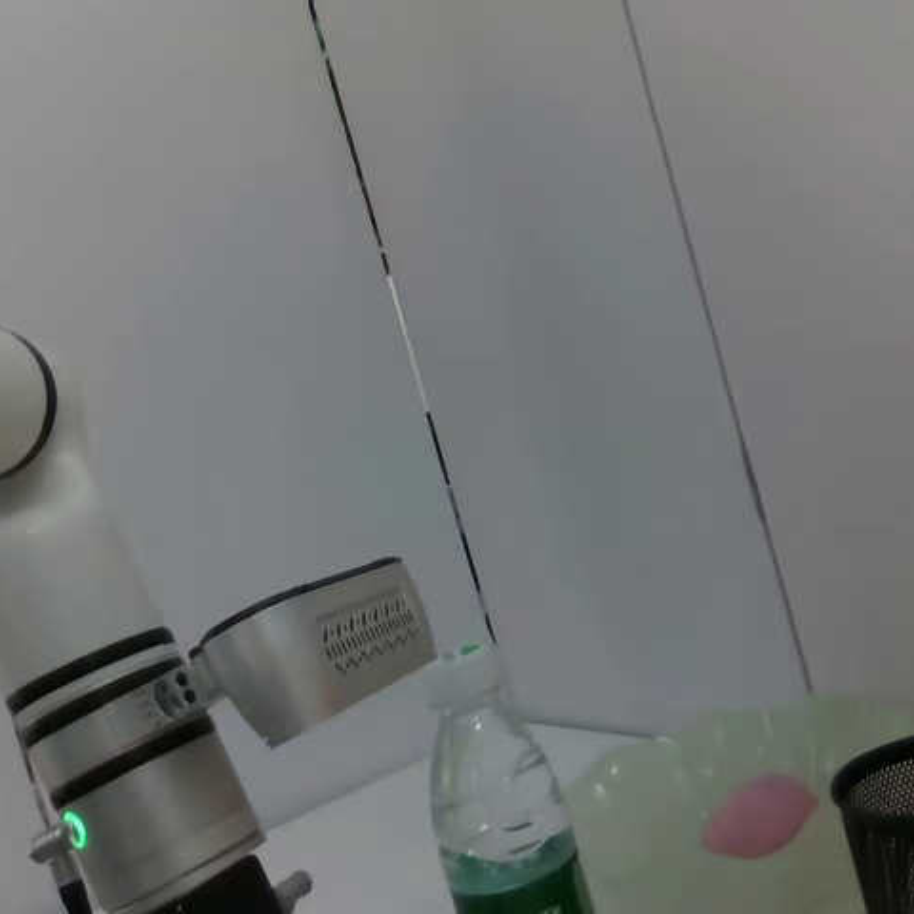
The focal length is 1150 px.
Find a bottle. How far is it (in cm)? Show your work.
Pixel: (511, 861)
Endpoints: (432, 805), (552, 773)
Size in the image = sqrt((552 - 432)^2 + (805 - 773)^2) = 124 px
Real size ≈ 5.4 cm
Depth = focal length * real size / size in the image = 1150 * 5.4 / 124 = 50.1 cm
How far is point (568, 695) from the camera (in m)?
1.01
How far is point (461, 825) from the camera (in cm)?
49.7
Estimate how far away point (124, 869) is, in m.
0.40
